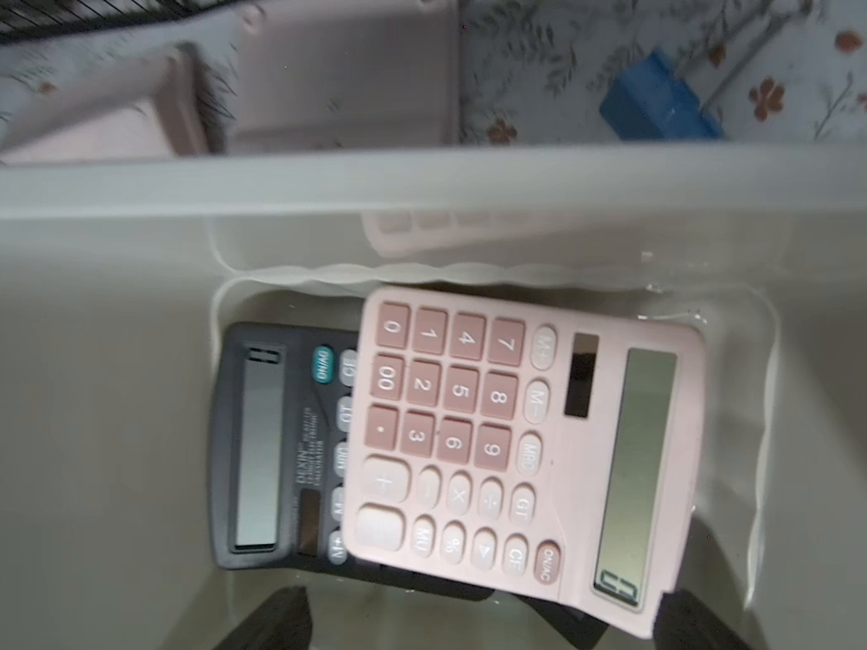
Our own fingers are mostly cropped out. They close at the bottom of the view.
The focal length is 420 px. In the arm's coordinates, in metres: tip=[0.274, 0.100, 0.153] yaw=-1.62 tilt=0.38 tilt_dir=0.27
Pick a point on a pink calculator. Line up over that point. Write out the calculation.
Pink calculator: pixel (531, 415)
Spot straight below the gripper: (513, 478)
Gap right in the picture ~ 0.008 m
Gap up in the picture ~ 0.025 m
Picture right, in the arm's axes = (cos(yaw), sin(yaw)) = (cos(-1.62), sin(-1.62)) = (-0.049, -0.999)
Picture up, in the arm's axes = (-sin(yaw), cos(yaw)) = (0.999, -0.049)
Move = gap right * picture right + gap up * picture up = 0.008 * (-0.049, -0.999) + 0.025 * (0.999, -0.049) = (0.025, -0.009) m
New position = tip + move = (0.274, 0.100) + (0.025, -0.009) = (0.299, 0.091) m
Length of the move = sqrt(0.025**2 + (-0.009)**2) = 0.027 m
Lined up before moving (within 0.02 m)? 0.027 >= 0.02, so no
